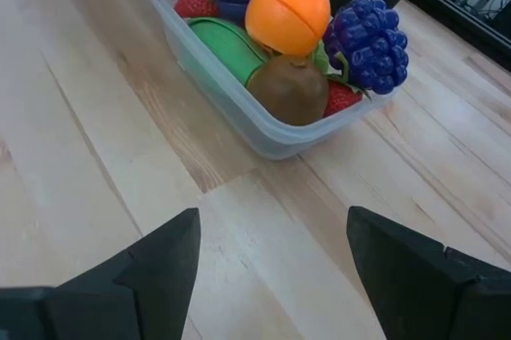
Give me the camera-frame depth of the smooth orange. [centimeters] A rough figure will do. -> 19 cm
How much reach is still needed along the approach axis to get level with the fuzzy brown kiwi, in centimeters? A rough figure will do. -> 9 cm
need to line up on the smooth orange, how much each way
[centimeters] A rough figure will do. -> 1 cm right, 7 cm up
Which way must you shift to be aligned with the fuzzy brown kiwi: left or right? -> right
